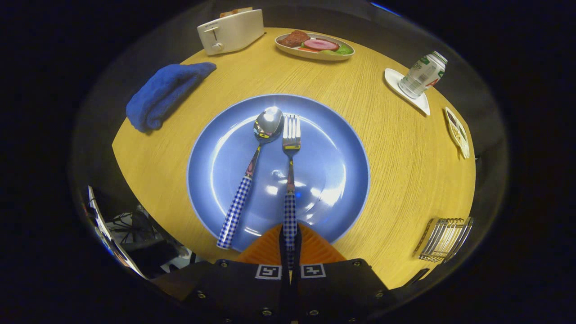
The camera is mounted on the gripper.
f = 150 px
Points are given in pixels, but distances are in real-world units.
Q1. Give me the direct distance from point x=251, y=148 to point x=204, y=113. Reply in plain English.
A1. Straight line: 12.2cm.

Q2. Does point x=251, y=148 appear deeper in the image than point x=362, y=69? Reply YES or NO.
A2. NO

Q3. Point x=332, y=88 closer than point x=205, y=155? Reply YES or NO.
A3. NO

